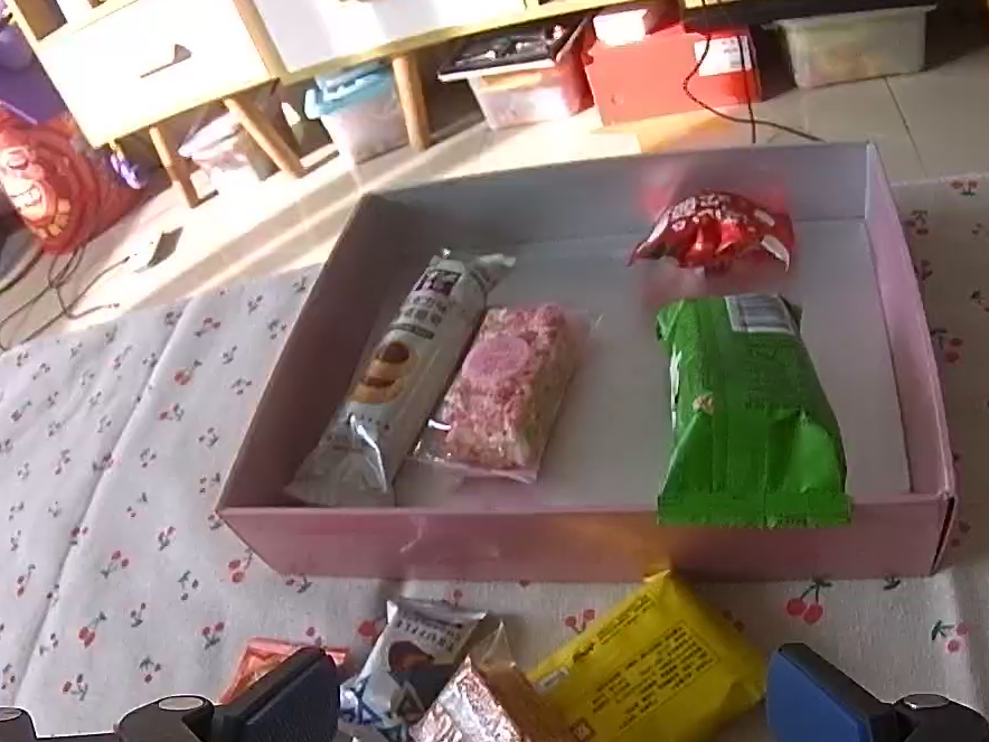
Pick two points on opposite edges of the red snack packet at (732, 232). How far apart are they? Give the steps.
Real span ≈ 6.1 cm
Endpoints: (655, 225), (794, 238)
Span in the image = √((794 - 655)² + (238 - 225)²) = 140 px
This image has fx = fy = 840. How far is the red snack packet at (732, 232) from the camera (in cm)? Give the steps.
Distance from the camera = focal length · real span / span in the image = 840 · 6.1 / 140 = 36.6 cm
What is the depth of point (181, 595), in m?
0.327
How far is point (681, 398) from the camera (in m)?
0.260
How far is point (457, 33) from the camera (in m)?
1.001
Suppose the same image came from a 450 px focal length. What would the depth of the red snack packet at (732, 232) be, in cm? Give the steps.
Distance from the camera = focal length · real span / span in the image = 450 · 6.1 / 140 = 19.6 cm
